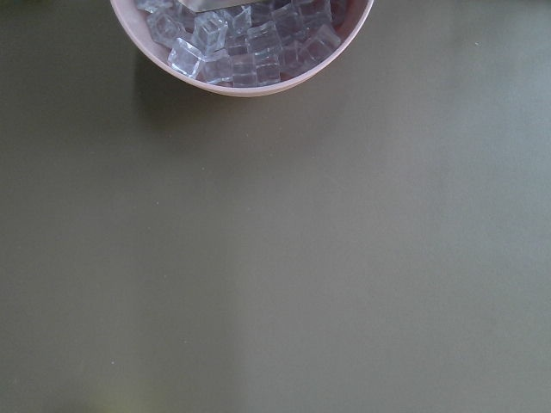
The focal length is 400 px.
<question>Please determine how far apart the surface at (x=319, y=170) and the surface at (x=450, y=22) are. Answer in millimeters.</question>
<answer>187</answer>
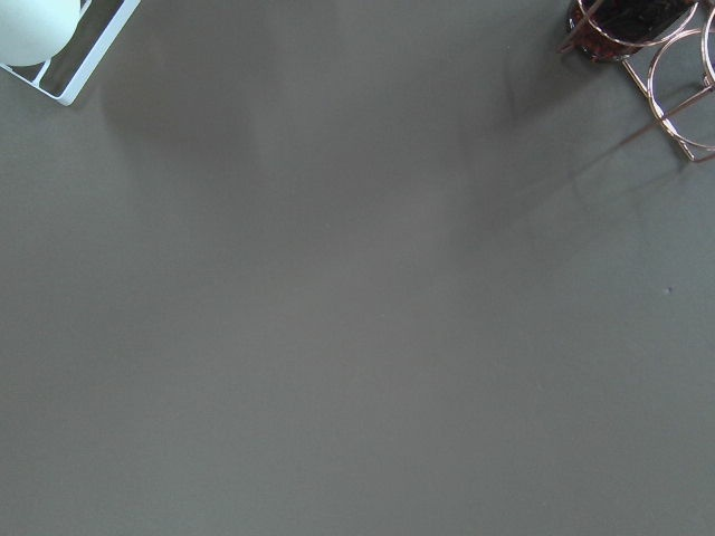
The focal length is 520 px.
<question>Please determine how far apart the surface at (x=26, y=450) and the surface at (x=337, y=228) are. Answer in millimeters.</question>
<answer>287</answer>
